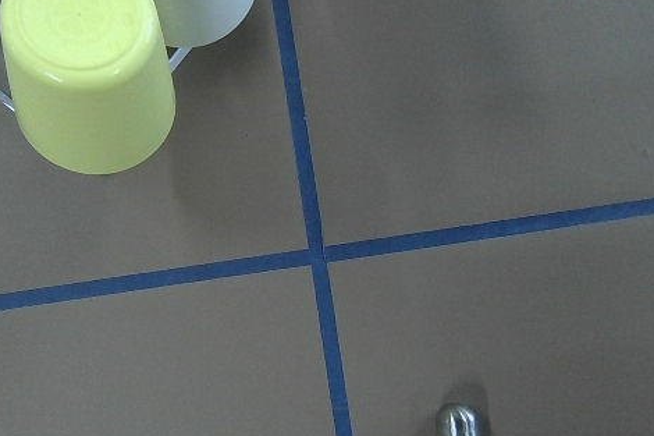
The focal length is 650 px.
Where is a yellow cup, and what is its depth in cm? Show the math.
Position in the image: (88, 66)
Edges: (8, 78), (163, 45)
Span in the image = sqrt((163 - 8)^2 + (78 - 45)^2) = 158 px
Physical span: about 6.1 cm
Depth = focal length * physical span / span in the image = 650 * 6.1 / 158 = 25.1 cm
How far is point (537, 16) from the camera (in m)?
0.390
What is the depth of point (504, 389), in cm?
38.7
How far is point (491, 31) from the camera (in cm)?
39.0
